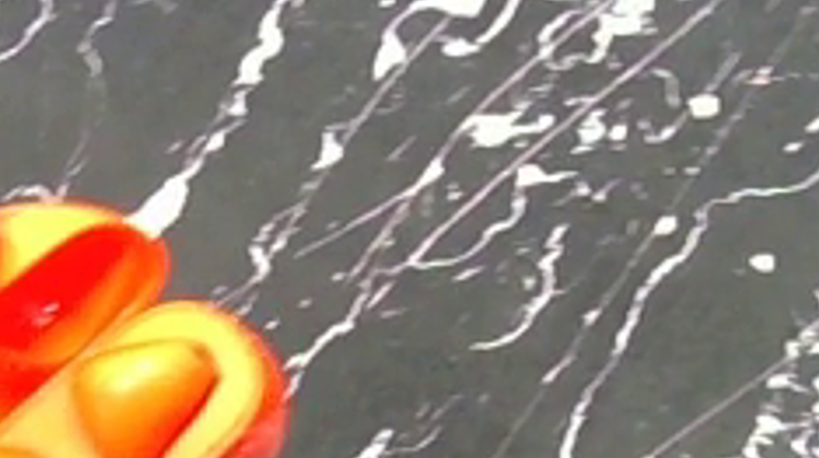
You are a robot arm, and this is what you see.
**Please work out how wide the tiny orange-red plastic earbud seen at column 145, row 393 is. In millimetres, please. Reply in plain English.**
The tiny orange-red plastic earbud seen at column 145, row 393 is roughly 13 millimetres across.

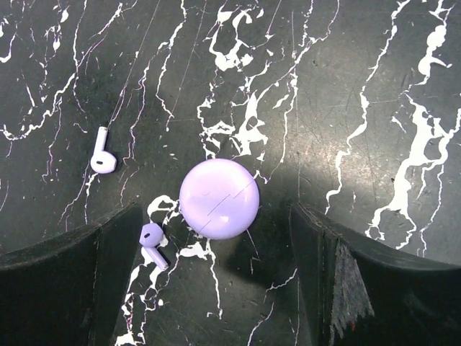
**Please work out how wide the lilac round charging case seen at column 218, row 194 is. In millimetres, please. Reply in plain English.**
The lilac round charging case seen at column 218, row 194 is roughly 48 millimetres across.

